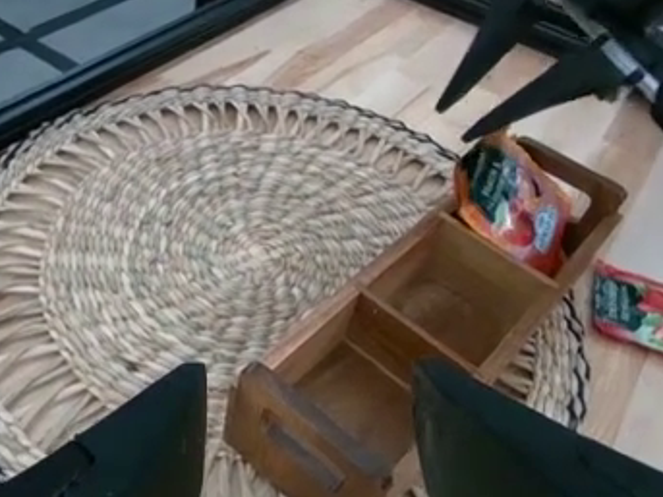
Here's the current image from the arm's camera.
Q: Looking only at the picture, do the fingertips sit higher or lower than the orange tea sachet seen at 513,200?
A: Lower
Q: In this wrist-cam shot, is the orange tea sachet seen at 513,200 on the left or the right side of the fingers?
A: Right
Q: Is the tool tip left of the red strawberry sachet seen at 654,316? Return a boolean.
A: True
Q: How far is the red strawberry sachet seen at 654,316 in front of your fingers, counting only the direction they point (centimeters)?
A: 24.9cm
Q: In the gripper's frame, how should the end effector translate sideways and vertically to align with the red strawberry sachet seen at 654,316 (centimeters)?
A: 22.8cm to the right; 9.1cm down
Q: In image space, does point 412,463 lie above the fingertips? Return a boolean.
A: False
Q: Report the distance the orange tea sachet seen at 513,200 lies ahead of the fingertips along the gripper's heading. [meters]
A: 0.237m
